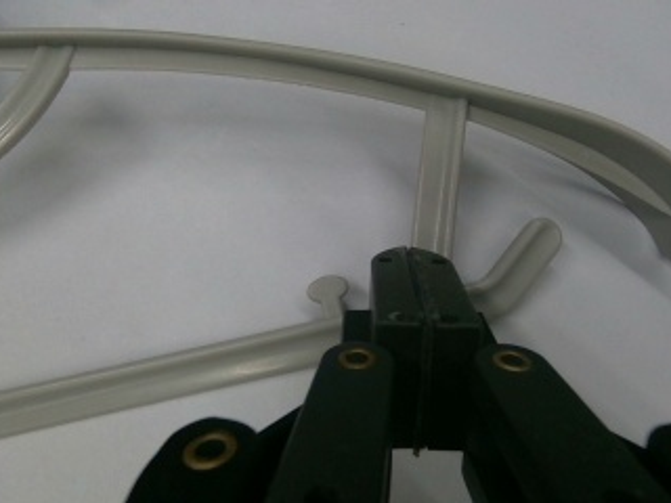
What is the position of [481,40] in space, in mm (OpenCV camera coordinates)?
(53, -77, 162)

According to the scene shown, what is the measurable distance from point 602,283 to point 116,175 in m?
0.15

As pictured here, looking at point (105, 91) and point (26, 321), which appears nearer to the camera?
point (26, 321)

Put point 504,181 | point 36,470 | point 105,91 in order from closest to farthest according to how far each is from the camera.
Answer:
1. point 36,470
2. point 504,181
3. point 105,91

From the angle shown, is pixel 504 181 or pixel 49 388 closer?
pixel 49 388

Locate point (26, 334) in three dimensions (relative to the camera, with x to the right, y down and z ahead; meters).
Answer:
(-0.081, 0.022, 0.124)

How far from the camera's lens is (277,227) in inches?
5.24

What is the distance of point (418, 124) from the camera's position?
0.15 m

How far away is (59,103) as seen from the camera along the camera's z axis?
157 millimetres

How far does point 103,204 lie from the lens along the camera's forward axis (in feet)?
0.46

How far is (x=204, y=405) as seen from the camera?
0.10 m

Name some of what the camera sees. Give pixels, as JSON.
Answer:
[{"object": "hanger", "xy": [441, 137]}]

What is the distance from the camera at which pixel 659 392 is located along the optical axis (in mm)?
108

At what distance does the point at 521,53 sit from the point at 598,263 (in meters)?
0.08

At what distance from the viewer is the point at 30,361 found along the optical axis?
12.0 cm

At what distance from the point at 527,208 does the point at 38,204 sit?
0.14 metres

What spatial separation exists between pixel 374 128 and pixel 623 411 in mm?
106

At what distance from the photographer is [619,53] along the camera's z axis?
15.6 centimetres
